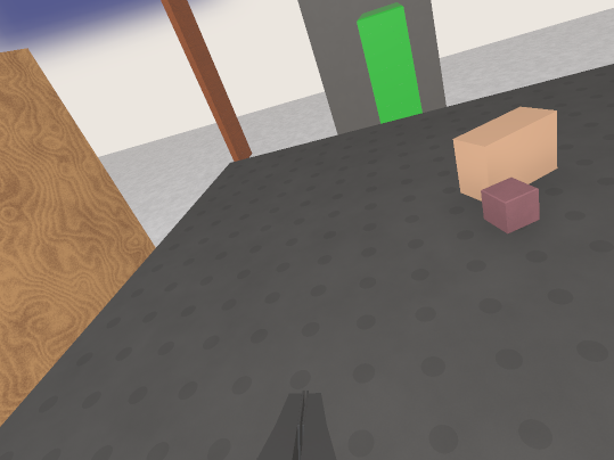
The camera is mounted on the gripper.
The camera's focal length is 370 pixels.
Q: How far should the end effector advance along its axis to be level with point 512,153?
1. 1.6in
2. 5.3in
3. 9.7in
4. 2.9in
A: 3
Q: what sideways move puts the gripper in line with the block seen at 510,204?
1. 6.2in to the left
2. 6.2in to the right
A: 2
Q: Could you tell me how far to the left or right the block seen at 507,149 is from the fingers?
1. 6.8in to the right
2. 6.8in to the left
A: 1
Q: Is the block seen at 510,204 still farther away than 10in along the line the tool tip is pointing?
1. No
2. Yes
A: 1
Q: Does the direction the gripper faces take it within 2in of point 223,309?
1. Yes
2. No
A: 2
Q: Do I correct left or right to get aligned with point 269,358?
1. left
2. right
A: 1
